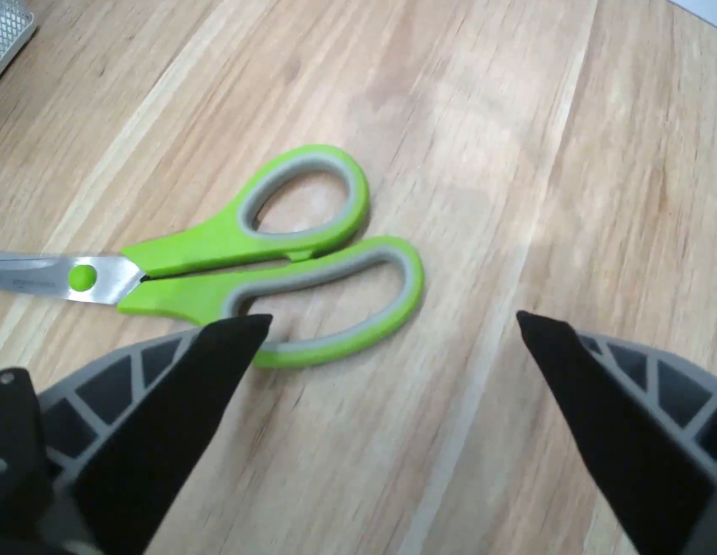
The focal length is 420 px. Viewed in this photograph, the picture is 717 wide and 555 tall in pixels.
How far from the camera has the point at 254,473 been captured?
0.140m

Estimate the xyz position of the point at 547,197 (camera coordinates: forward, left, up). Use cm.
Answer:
(15.9, -7.7, 3.1)

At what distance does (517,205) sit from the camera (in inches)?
6.25

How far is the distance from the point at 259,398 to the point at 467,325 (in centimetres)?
7.7

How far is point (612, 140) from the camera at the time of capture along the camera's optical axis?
0.165 metres

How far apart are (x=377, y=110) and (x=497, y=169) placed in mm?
56

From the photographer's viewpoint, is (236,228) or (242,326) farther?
(236,228)

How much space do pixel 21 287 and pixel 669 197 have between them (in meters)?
0.266

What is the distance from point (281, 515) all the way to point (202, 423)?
6.6 centimetres

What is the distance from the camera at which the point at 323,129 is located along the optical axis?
0.163 meters

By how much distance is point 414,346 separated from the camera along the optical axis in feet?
0.486

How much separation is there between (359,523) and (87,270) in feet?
0.413

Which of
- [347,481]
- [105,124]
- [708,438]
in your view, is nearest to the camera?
[708,438]

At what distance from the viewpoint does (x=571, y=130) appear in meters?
0.165

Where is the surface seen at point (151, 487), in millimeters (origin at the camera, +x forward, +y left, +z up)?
(76, 38, -39)

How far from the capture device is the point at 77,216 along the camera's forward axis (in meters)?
0.155

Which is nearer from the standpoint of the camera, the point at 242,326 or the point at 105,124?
the point at 242,326

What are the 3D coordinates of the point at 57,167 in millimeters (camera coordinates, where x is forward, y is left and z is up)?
(158, 125, 42)

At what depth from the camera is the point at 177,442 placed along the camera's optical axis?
0.277 ft

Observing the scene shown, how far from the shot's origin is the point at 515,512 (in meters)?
0.138

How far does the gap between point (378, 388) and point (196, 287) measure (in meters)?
0.070

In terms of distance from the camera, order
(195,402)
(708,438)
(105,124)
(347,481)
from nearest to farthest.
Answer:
(708,438)
(195,402)
(347,481)
(105,124)
